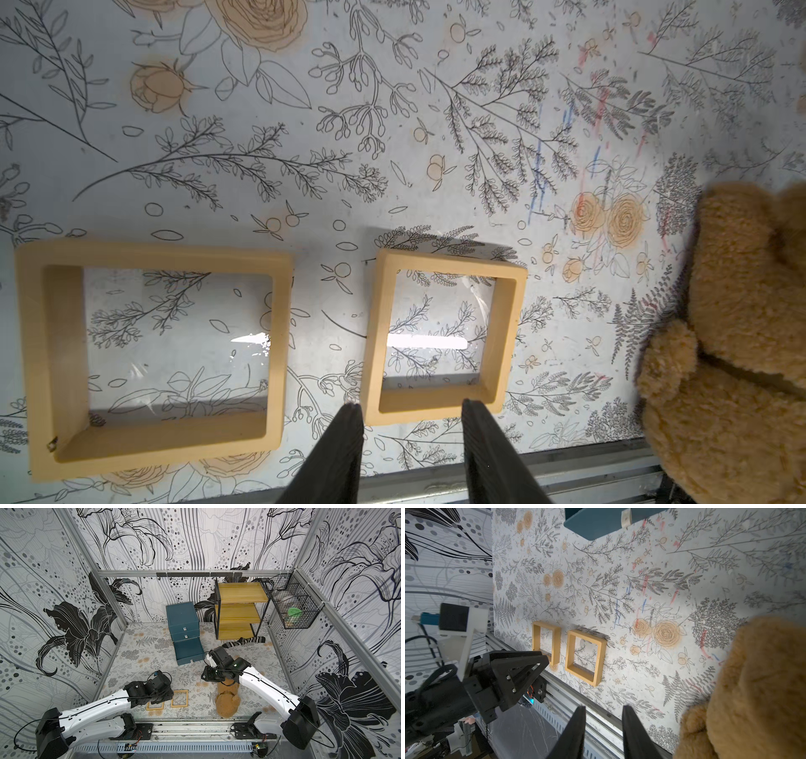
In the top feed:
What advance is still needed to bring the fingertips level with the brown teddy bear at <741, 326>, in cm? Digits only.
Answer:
9.9
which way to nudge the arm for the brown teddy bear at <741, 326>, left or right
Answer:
right
